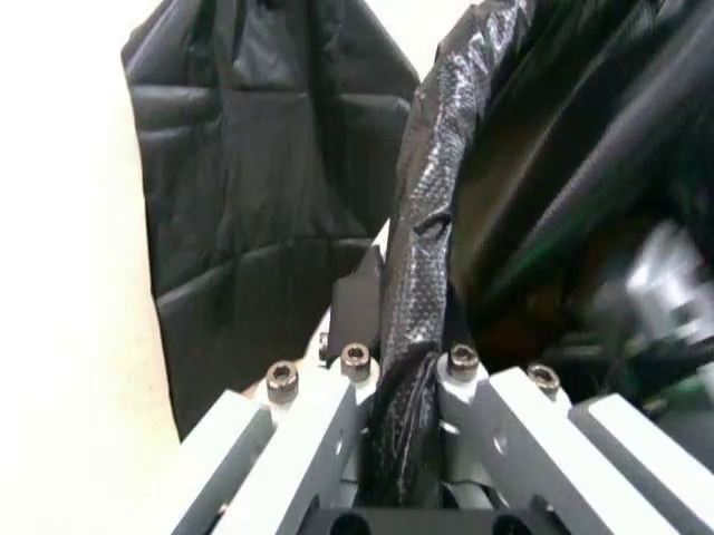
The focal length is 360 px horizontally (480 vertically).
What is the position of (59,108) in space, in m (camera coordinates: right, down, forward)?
(-0.244, -0.102, 0.295)

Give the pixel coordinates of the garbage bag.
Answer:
(416,279)

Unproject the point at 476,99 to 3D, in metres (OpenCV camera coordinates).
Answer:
(0.037, -0.039, 0.108)

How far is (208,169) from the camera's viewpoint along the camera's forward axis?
32.7cm

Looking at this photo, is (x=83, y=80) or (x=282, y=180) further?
(x=282, y=180)

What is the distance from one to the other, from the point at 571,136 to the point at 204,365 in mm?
331

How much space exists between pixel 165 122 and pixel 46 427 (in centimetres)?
23.9

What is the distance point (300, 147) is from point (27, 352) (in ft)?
0.94

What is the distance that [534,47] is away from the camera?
4.89 inches

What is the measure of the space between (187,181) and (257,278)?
109 mm

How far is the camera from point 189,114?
302 mm

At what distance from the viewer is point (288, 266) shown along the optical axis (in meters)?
0.41

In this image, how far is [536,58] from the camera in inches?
4.94

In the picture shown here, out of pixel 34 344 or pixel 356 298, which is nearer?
pixel 356 298

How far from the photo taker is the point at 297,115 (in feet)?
1.25

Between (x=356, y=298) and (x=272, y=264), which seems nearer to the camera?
(x=356, y=298)

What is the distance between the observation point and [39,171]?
11.64 inches

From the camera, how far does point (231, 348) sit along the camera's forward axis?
37.7 centimetres
